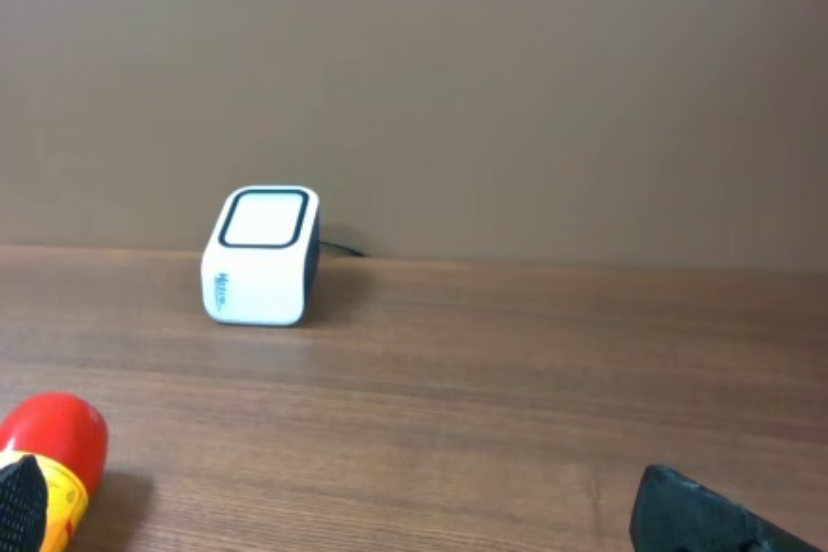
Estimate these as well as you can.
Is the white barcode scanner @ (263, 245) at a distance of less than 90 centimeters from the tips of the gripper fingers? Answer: yes
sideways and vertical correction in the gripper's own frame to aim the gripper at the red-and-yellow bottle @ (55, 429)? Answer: left: 15.1 centimeters, down: 13.7 centimeters
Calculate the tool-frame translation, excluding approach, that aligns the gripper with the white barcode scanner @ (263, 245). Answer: left: 6.8 centimeters, down: 12.6 centimeters
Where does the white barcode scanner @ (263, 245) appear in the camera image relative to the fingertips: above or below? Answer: above
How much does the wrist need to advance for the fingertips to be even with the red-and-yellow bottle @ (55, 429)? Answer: 18.2 centimeters
